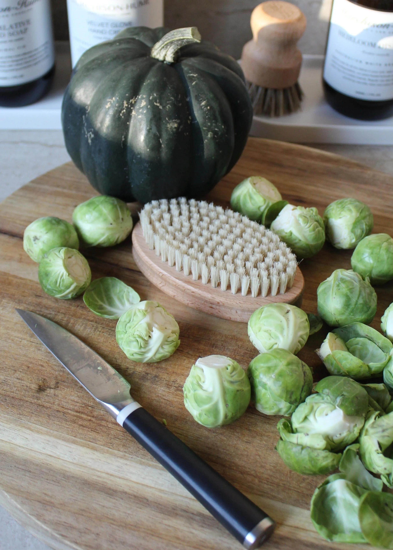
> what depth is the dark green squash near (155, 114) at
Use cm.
About 53.6 centimetres.
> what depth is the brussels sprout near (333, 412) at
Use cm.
About 44.4 centimetres.
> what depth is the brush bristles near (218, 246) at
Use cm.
About 53.1 centimetres.
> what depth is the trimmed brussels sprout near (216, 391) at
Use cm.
About 45.2 centimetres.
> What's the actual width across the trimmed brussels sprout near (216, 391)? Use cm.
About 3.8 centimetres.
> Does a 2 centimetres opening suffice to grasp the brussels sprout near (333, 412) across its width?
No.
